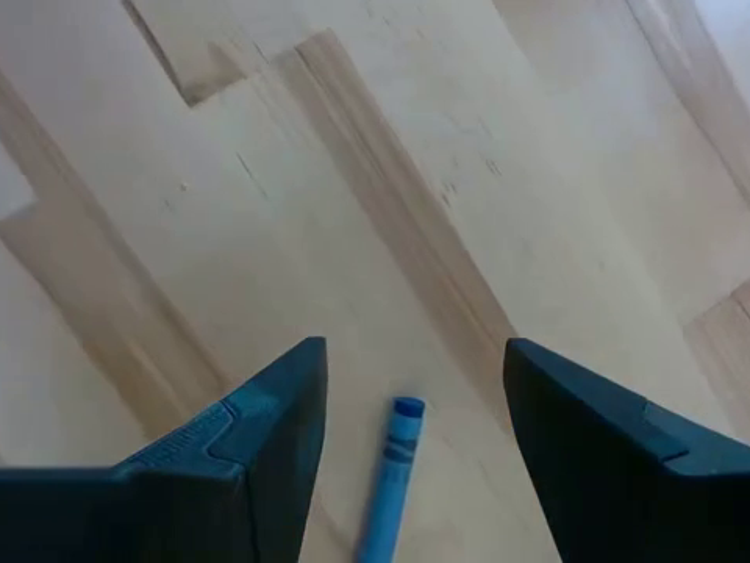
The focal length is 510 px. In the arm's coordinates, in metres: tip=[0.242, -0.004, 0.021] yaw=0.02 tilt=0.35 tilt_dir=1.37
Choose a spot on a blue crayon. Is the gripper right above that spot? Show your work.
Blue crayon: pixel (380, 530)
Where the gripper would land: (409, 344)
Offset right in the image ~ -0.008 m
Offset up in the image ~ -0.051 m
Image right, in the arm's axes = (cos(yaw), sin(yaw)) = (cos(0.02), sin(0.02)) = (1.000, 0.020)
Image up, in the arm's axes = (-sin(yaw), cos(yaw)) = (-0.020, 1.000)
Move = offset right * image right + offset up * image up = -0.008 * (1.000, 0.020) + (-0.051) * (-0.020, 1.000) = (-0.007, -0.051) m
New position = tip + move = (0.242, -0.004) + (-0.007, -0.051) = (0.235, -0.055) m
Length of the move = sqrt((-0.007)**2 + (-0.051)**2) = 0.051 m
Lined up (within 0.02 m)? 0.051 >= 0.02, so no
